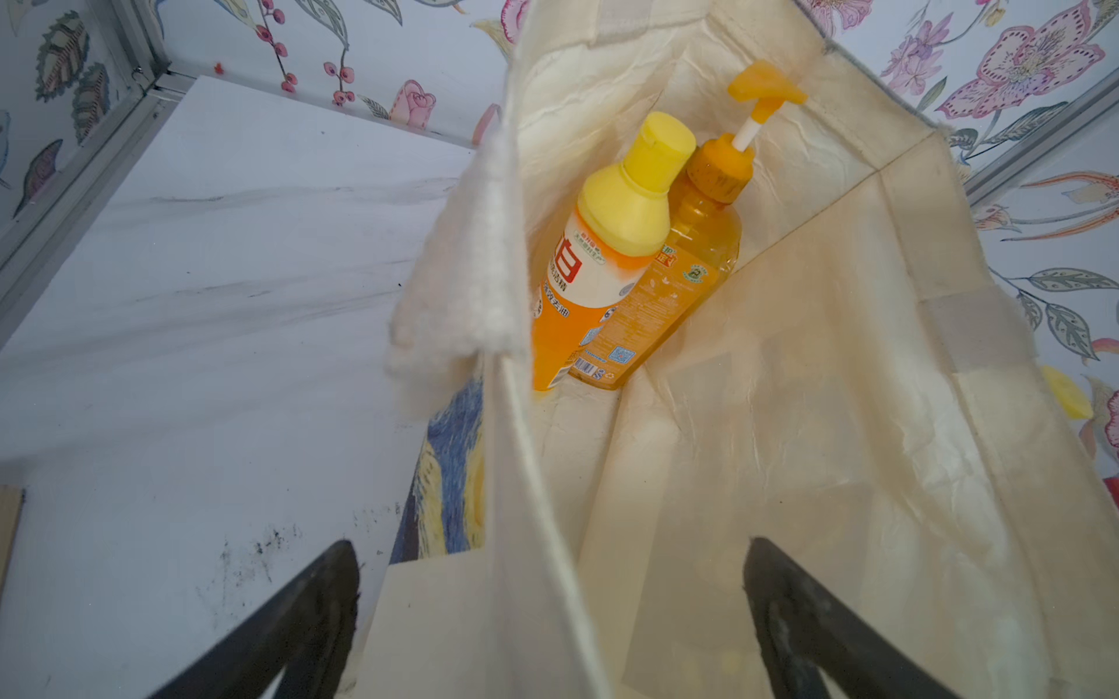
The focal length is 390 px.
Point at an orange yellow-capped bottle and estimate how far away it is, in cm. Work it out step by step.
Position in the image: (615, 229)
Opposite edges: (562, 234), (644, 271)
Span in the image = sqrt((644 - 562)^2 + (271 - 234)^2) = 90 px
Physical span: about 5.0 cm
Distance = focal length * physical span / span in the image = 390 * 5.0 / 90 = 21.7 cm
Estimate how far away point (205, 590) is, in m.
0.23
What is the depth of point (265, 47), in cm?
43.3
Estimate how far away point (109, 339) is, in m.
0.27
